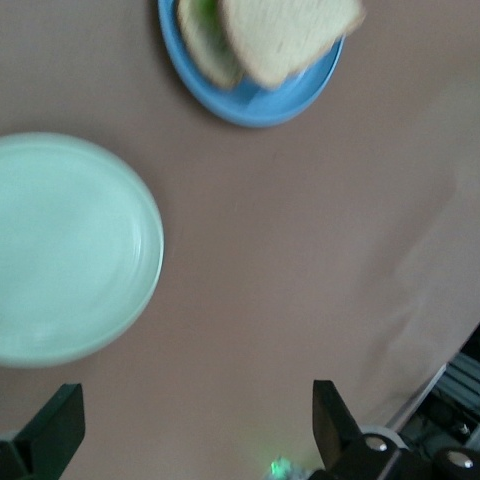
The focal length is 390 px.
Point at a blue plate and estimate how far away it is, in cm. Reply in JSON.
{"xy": [249, 105], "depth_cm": 38.9}
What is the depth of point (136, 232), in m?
0.373
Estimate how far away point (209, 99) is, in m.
0.362
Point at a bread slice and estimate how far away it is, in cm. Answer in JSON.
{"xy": [203, 35], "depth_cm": 33.8}
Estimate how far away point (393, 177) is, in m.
0.531
